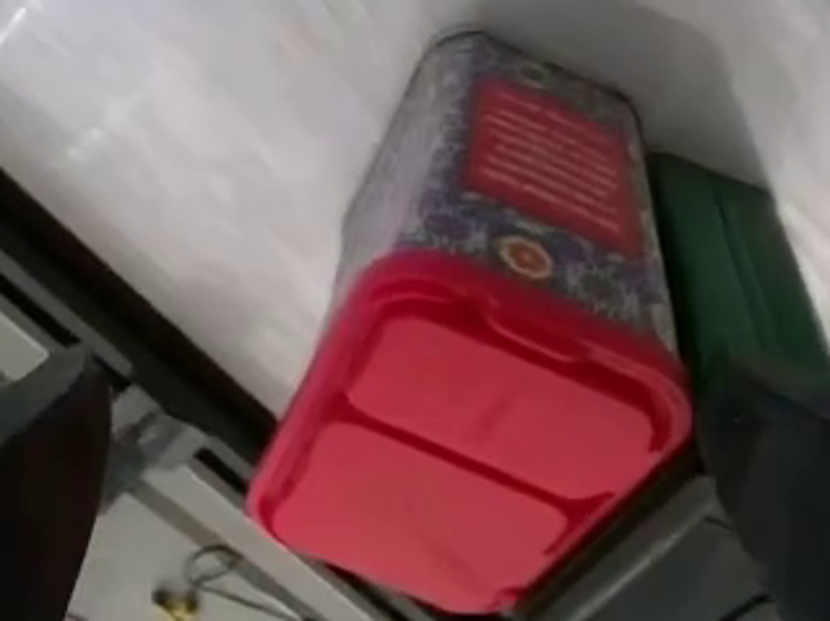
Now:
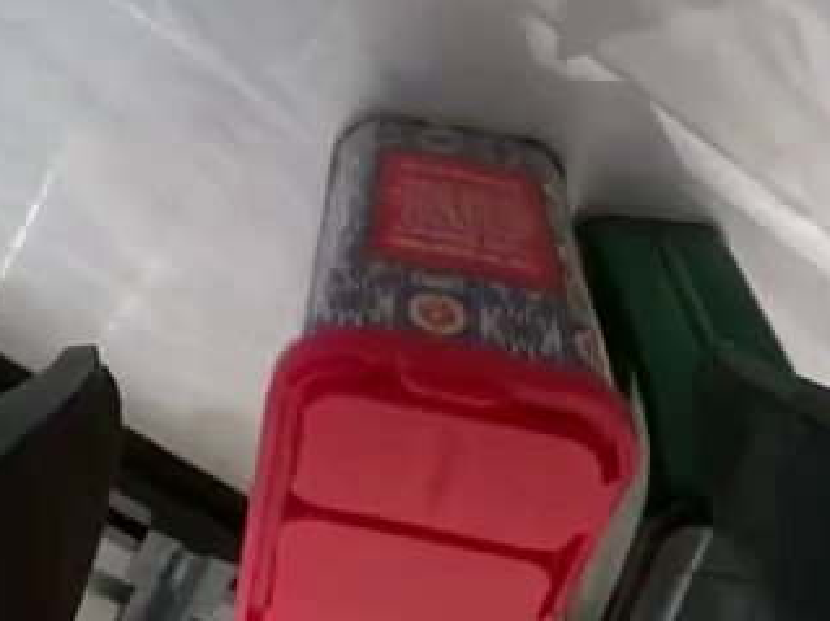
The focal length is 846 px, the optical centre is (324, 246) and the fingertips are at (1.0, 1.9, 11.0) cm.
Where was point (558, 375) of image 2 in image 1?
[633, 343]
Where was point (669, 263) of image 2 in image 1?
[729, 227]
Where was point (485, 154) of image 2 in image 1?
[576, 99]
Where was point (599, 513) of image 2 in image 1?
[634, 476]
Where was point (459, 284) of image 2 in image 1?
[548, 231]
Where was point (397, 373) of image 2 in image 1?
[483, 310]
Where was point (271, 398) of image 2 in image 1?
[346, 306]
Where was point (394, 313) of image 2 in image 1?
[485, 248]
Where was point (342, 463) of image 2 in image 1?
[403, 382]
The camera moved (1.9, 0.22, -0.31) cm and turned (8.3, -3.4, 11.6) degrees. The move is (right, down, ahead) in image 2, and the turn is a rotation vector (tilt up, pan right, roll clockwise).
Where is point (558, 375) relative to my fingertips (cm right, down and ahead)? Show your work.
Same point in image 1: (633, 343)
Lens distortion: small
Corrected for the turn = (633, 343) rotated by (-8.3, 3.4, -11.6) degrees = (725, 400)
Parallax in x = 725 − 558 = 167 px
Pixels from centre = 725 − 324 = 401 px
Depth = (focal length × move right − pixels from centre × move ahead) ÷ parallax = (846 × 1.9 − 401 × (-0.31)) ÷ 167 = (1607.4 − (-124.31)) ÷ 167 = 1731.71 ÷ 167 = 10.4 cm
Right of the camera = (x − centre x) × depth ÷ focal length = (558 − 324) × 10.4 ÷ 846 = 2.9 cm
Down from the camera = (y − centre y) × depth ÷ focal length = (375 − 246) × 10.4 ÷ 846 = 1.6 cm
Offset = (right, down, depth) − fingertips = (2.9, 1.6, 10.4) − (1.0, 1.9, 11.0) = (1.9, -0.3, -0.6) cm
Between the fingers? yes
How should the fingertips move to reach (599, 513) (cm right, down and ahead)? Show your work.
Same point in image 1: (634, 476)
Lens distortion: small
Corrected for the turn = (634, 476) rotated by (-8.3, 3.4, -11.6) degrees = (765, 542)
Parallax in x = 765 − 599 = 166 px
Pixels from centre = 765 − 324 = 441 px
Depth = (focal length × move right − pixels from centre × move ahead) ÷ parallax = (846 × 1.9 − 441 × (-0.31)) ÷ 166 = (1607.4 − (-136.71)) ÷ 166 = 1744.11 ÷ 166 = 10.5 cm
Right of the camera = (x − centre x) × depth ÷ focal length = (599 − 324) × 10.5 ÷ 846 = 3.4 cm
Down from the camera = (y − centre y) × depth ÷ focal length = (513 − 246) × 10.5 ÷ 846 = 3.3 cm
Offset = (right, down, depth) − fingertips = (3.4, 3.3, 10.5) − (1.0, 1.9, 11.0) = (2.4, 1.4, -0.5) cm
Between the fingers? maybe
